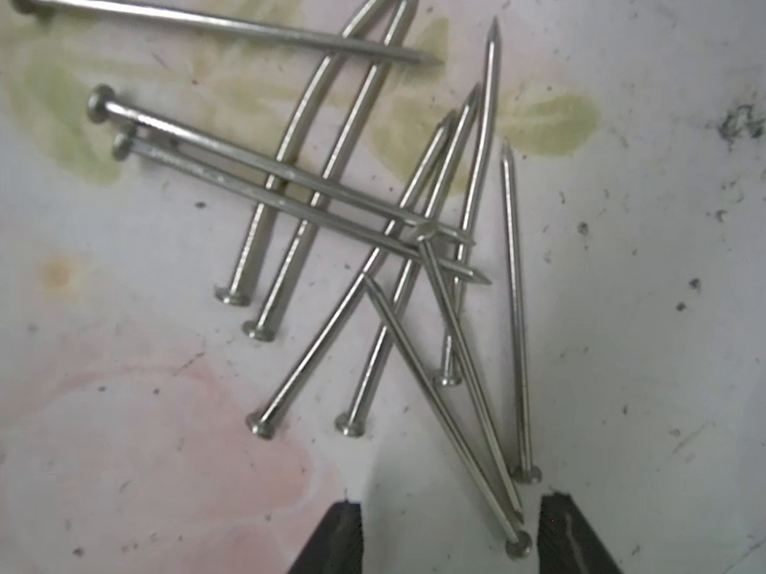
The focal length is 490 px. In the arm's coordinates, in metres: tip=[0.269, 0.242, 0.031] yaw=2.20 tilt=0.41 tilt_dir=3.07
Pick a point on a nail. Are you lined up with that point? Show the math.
Nail: at (518, 540)
Spot straight below the gripper: (425, 464)
Offset right in the image ≈ 0.024 m
Offset up in the image ≈ -0.022 m
Image right, in the arm's axes = (cos(yaw), sin(yaw)) = (cos(2.20), sin(2.20)) = (-0.589, 0.808)
Image up, in the arm's axes = (-sin(yaw), cos(yaw)) = (-0.808, -0.589)
Move = offset right · image right + offset up · image up = 0.024 · (-0.589, 0.808) + (-0.022) · (-0.808, -0.589) = (0.004, 0.032) m
New position = tip + move = (0.269, 0.242) + (0.004, 0.032) = (0.273, 0.274) m
Distance to move = √(0.004² + 0.032²) = 0.032 m
Lined up (within 0.02 m)? 0.032 ≥ 0.02, so no
